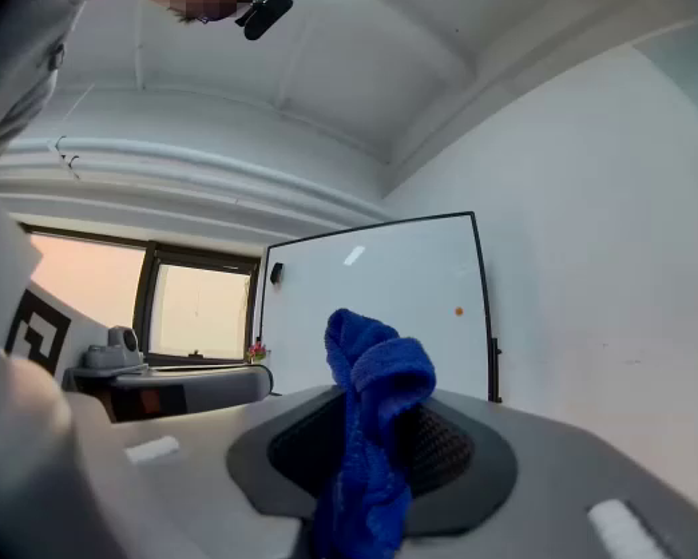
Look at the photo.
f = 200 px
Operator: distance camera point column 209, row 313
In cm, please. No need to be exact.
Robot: Approximately 147 cm.
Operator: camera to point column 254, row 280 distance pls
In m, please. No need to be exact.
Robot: Approximately 1.66 m.
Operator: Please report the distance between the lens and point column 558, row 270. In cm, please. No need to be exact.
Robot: Approximately 62 cm.
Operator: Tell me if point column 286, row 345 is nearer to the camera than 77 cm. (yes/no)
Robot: No.
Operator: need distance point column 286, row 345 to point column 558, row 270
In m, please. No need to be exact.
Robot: Approximately 1.40 m.
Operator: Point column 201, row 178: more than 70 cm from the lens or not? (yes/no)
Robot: Yes.
